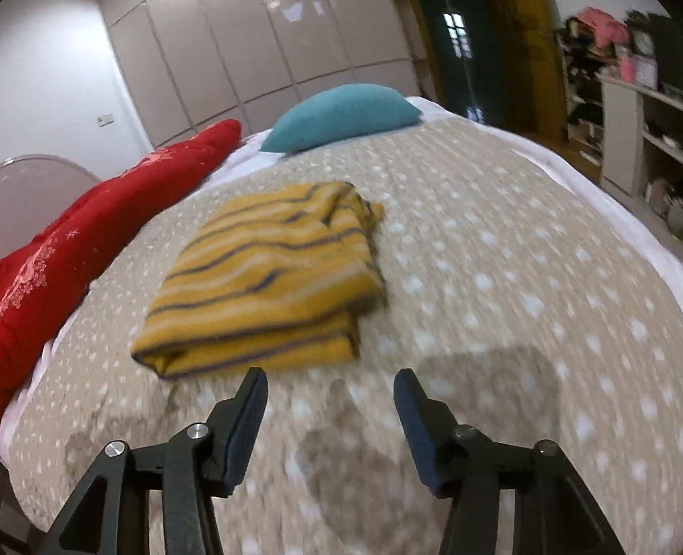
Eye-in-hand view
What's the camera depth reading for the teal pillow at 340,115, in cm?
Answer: 67.7 cm
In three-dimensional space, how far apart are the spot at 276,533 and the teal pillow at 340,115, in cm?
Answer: 79.4 cm
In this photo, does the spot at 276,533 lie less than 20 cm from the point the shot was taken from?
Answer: Yes
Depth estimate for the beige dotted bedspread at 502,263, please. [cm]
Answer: 22.3 cm
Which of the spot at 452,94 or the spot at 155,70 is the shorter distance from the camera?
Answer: The spot at 155,70
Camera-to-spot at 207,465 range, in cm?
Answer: 6.1 cm
